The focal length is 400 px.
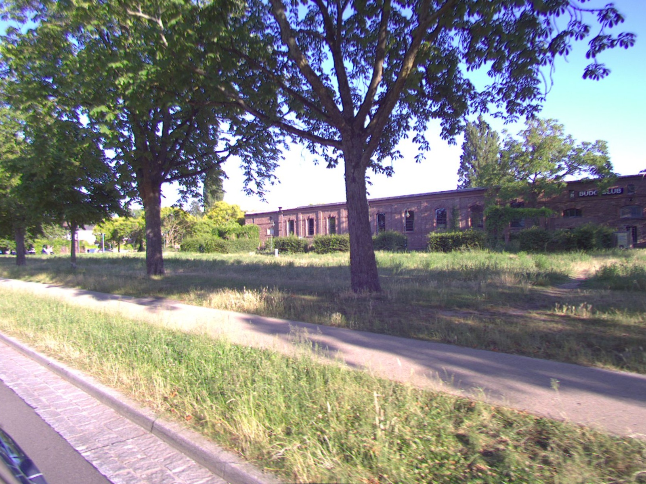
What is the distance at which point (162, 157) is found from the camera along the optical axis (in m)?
15.5

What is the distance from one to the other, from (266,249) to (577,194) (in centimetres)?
3781

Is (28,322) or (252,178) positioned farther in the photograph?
(252,178)

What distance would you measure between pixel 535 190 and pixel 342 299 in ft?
113

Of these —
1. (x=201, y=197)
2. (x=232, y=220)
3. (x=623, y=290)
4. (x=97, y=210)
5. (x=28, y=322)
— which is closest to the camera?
(x=28, y=322)

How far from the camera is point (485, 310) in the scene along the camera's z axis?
715 cm

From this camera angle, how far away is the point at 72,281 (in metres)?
16.6

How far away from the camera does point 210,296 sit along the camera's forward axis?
34.2 feet

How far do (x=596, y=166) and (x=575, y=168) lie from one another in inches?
66.4

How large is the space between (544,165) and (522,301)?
3269 cm

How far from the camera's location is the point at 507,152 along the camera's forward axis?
1533 inches

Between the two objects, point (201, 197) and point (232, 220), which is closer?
point (201, 197)

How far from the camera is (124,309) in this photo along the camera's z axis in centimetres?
957

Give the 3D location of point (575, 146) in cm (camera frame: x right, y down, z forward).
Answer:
(2339, -859, 3737)

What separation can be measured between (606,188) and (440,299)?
33.5 m

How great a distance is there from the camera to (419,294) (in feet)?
28.5

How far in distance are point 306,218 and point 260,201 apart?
4459 cm

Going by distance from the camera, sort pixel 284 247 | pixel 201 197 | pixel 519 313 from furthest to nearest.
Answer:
pixel 284 247 → pixel 201 197 → pixel 519 313

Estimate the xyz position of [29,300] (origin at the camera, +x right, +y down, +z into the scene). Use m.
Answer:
(-7.58, 1.48, 10.36)

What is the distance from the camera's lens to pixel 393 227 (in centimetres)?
5198

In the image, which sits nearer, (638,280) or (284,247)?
(638,280)

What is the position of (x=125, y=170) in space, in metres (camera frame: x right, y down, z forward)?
(-6.98, -2.48, 14.22)

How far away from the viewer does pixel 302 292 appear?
993 centimetres
